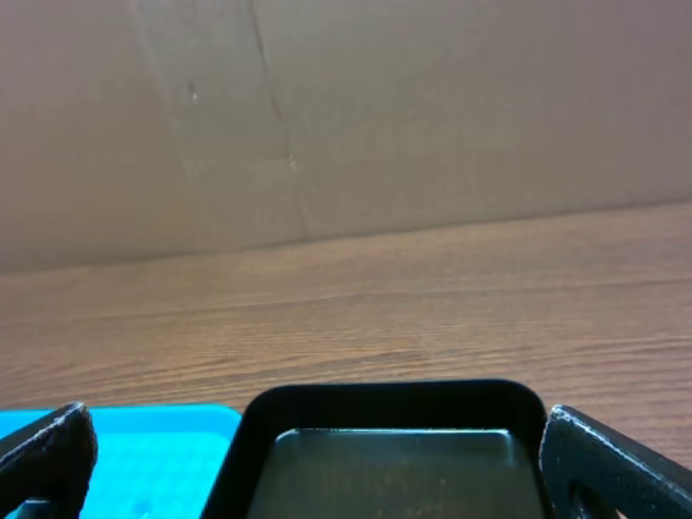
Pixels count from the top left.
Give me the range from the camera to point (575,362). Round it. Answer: 37 cm
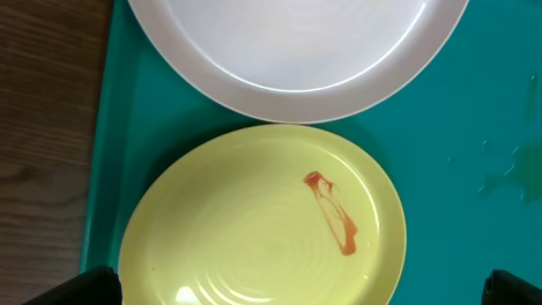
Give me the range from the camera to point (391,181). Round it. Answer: 25 cm
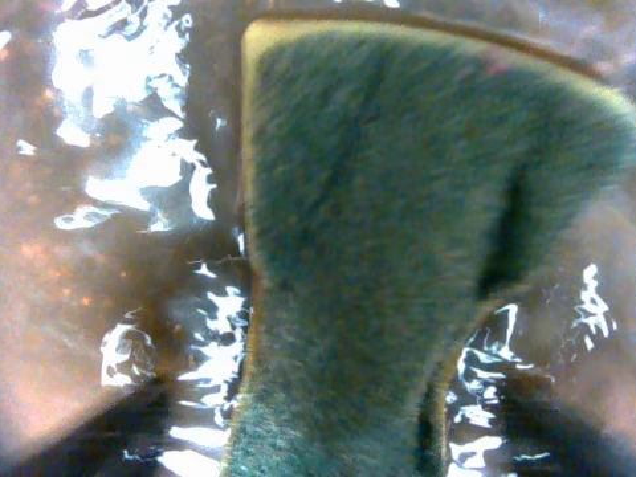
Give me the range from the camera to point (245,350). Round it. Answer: 10 cm
